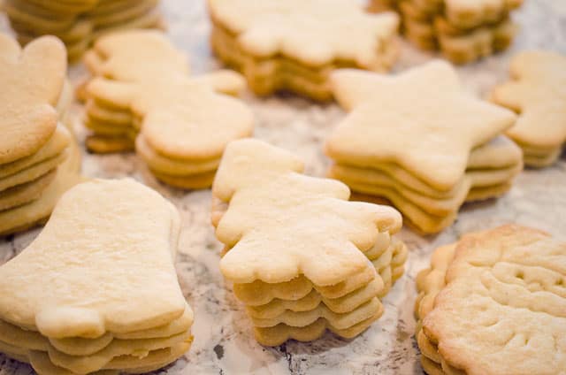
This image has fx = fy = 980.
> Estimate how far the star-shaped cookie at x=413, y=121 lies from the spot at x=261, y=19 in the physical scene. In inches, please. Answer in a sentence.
The straight-line distance between the spot at x=261, y=19 and the star-shaped cookie at x=413, y=121 is 4.9 inches.
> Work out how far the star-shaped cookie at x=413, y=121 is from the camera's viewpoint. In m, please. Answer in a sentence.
From the viewpoint of this photo, the star-shaped cookie at x=413, y=121 is 0.443 meters away.
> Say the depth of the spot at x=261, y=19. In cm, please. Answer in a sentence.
From where the picture was taken, the spot at x=261, y=19 is about 52.5 centimeters away.
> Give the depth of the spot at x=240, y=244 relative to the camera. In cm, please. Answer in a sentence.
Seen from the camera, the spot at x=240, y=244 lies at a depth of 37.4 centimeters.
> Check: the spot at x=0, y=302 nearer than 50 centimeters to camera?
yes
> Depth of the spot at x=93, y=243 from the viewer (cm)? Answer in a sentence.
The spot at x=93, y=243 appears at a camera distance of 37.4 centimeters.
